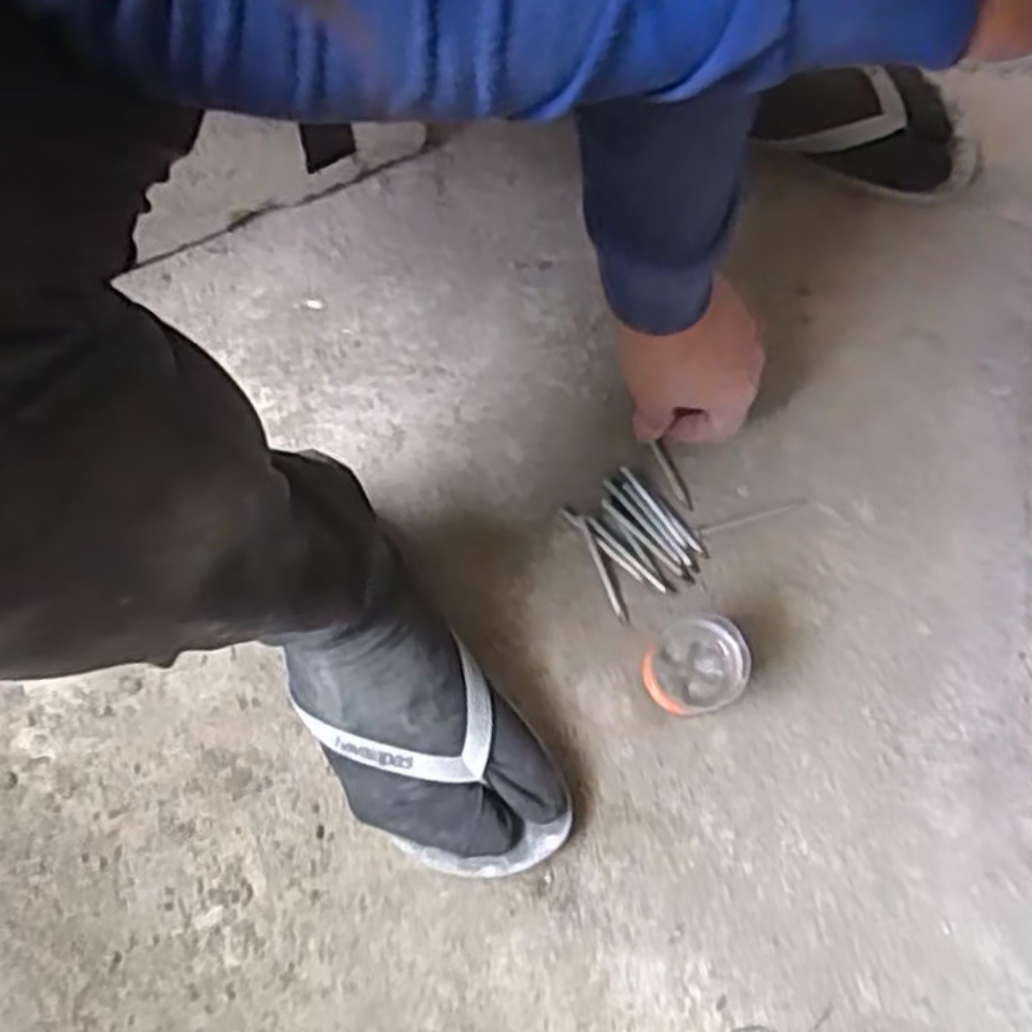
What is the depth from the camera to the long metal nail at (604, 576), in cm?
62.3
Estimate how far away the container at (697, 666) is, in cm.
57.5
